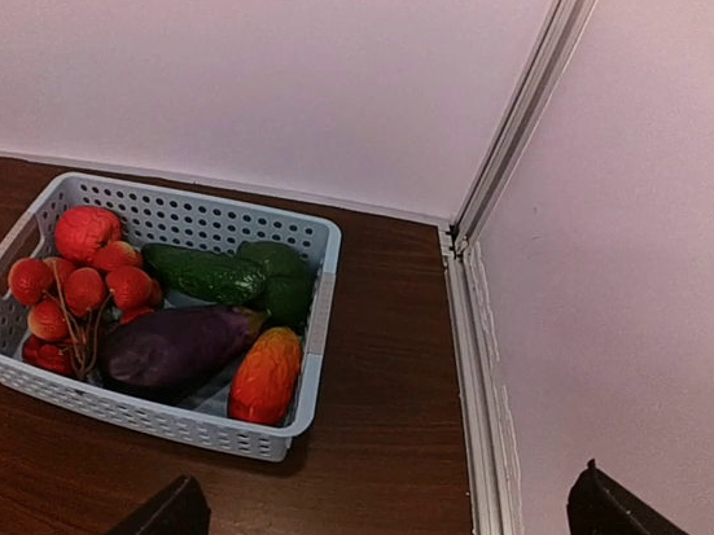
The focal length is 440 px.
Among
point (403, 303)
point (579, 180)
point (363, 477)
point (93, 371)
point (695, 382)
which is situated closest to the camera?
point (695, 382)

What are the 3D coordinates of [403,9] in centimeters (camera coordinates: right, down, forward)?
(4.5, -26.6, 39.9)

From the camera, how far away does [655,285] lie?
244 mm

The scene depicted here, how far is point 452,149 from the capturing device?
1.687ft

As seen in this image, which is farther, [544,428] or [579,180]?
[579,180]

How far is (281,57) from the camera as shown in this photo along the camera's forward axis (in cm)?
44.0

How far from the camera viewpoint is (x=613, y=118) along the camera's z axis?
1.024 feet

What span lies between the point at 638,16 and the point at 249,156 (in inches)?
17.91

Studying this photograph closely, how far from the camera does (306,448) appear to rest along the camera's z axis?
33.4cm

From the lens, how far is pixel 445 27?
0.41 metres

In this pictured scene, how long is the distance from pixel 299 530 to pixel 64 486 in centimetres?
18.9

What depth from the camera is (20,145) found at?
50.1 centimetres

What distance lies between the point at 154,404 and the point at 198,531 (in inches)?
7.67

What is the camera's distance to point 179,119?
0.49 meters

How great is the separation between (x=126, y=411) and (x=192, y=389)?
0.191 feet

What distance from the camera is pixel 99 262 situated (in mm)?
339

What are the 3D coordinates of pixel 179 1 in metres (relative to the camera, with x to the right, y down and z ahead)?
(-0.195, -0.285, 0.390)

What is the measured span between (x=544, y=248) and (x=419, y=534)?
11.03 inches

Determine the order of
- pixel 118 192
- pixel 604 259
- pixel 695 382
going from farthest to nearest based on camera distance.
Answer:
1. pixel 118 192
2. pixel 604 259
3. pixel 695 382

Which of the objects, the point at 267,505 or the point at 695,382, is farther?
the point at 267,505

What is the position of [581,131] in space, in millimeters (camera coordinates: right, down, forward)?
(207, -128, 360)

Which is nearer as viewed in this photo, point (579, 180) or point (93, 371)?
point (93, 371)

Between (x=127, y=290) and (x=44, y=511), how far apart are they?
0.630 ft
